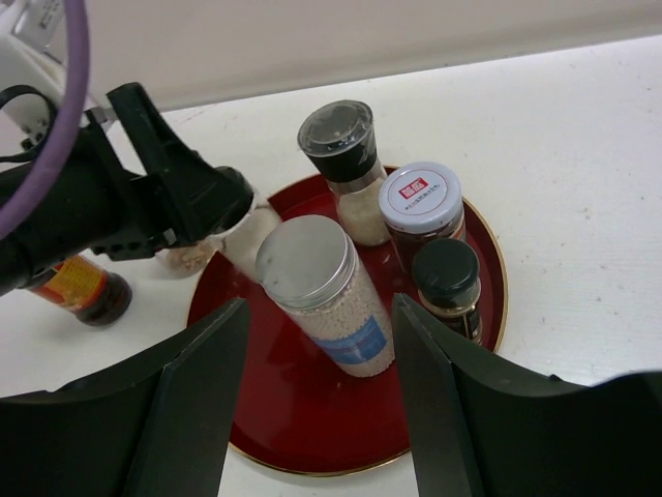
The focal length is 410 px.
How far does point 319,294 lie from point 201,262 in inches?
11.47

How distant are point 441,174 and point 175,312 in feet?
1.051

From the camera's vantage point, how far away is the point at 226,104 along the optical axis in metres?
0.661

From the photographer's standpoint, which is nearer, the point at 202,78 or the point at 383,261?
the point at 383,261

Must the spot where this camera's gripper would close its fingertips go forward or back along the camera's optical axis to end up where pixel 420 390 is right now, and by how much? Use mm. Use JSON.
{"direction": "back", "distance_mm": 50}

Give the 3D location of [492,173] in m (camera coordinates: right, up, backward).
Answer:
(0.162, 0.080, -0.410)

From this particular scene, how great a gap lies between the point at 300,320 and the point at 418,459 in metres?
0.147

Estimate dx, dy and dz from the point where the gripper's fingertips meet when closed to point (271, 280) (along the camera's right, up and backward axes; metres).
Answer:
(-0.030, 0.004, -0.081)

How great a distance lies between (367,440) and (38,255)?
0.250 m

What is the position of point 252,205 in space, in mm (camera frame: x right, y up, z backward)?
(-68, 40, -347)

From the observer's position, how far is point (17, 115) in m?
0.233

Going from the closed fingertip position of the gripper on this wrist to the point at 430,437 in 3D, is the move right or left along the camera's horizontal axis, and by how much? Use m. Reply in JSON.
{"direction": "right", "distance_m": 0.027}

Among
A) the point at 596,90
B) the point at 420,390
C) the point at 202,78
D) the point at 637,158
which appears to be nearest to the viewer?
the point at 420,390

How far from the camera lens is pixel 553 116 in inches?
16.70

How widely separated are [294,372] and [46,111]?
0.263 m

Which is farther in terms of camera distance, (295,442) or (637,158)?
(637,158)

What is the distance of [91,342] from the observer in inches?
18.46

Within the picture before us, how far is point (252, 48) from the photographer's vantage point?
61.5cm

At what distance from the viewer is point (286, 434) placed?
1.095 feet

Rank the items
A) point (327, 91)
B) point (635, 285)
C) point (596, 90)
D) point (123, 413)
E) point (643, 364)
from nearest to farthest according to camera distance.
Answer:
1. point (123, 413)
2. point (643, 364)
3. point (635, 285)
4. point (596, 90)
5. point (327, 91)

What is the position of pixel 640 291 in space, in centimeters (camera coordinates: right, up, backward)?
(23.4, -3.0, -30.6)

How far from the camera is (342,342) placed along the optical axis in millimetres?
270

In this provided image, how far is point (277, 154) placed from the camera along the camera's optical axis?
54.2 cm

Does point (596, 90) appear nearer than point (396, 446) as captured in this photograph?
No

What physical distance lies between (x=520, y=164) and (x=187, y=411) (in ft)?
1.329

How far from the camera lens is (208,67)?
2.192 ft

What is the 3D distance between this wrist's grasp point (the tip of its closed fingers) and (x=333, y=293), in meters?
0.077
